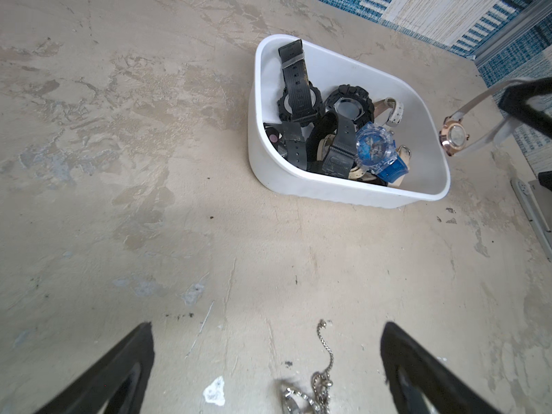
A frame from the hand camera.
Looking through the camera, the spot at [185, 81] is about 0.255 meters away.
The spot at [456, 345] is farther from the camera than the spot at [363, 135] by 0.058 meters.
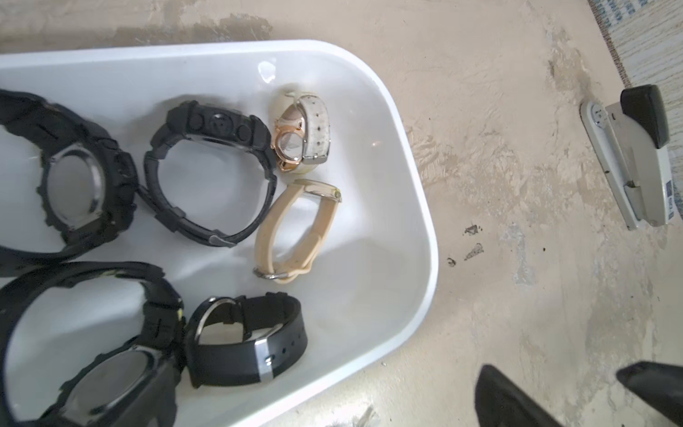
Looking through the camera, the spot at [245, 61] is about 0.154 meters away.
The spot at [313, 26] is farther from the camera than the spot at [27, 401] by 0.102 meters.
